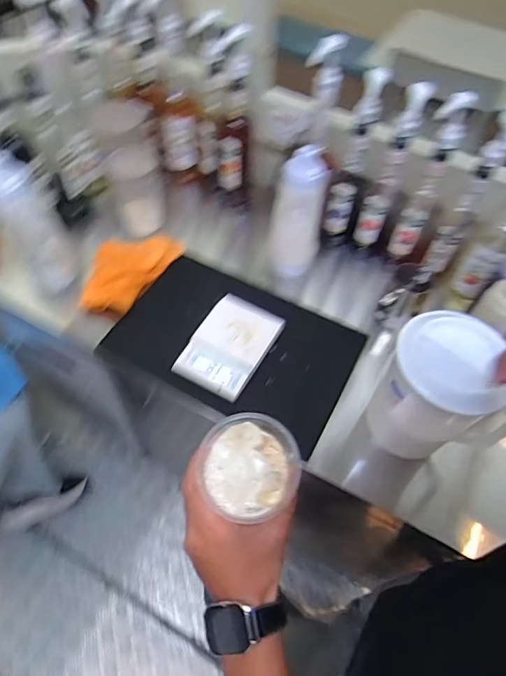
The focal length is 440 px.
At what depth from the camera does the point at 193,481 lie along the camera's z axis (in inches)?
15.20

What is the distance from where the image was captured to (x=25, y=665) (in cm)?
118.5

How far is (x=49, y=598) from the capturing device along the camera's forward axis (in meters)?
1.285

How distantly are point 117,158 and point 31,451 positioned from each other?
88.0 centimetres

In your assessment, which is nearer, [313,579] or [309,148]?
[309,148]

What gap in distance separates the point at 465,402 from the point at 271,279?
0.490m

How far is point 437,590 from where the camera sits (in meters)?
0.468

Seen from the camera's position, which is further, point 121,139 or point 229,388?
point 121,139

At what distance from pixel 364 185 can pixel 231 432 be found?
632 mm

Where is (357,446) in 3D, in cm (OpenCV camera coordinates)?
(19.0, 19.6, 80.0)

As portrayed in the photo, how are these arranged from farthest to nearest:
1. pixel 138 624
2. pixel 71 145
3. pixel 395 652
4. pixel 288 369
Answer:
pixel 138 624 → pixel 71 145 → pixel 288 369 → pixel 395 652

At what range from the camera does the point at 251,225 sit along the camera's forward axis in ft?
3.524

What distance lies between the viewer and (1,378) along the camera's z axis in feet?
3.936

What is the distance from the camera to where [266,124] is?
940 millimetres

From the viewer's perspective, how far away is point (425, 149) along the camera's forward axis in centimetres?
81.8

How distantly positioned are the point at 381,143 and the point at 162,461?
1148 millimetres

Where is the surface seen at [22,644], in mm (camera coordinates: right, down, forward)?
(-634, 842, 1209)

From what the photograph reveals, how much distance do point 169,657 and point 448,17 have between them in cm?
227.9

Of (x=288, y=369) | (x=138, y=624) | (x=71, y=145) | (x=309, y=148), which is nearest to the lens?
(x=309, y=148)

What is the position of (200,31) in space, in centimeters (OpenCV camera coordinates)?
(-10.2, -59.2, 85.3)

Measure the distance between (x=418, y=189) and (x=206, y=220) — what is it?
1.600ft

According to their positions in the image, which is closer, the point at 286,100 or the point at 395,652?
the point at 395,652

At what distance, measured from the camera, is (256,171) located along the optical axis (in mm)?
1089
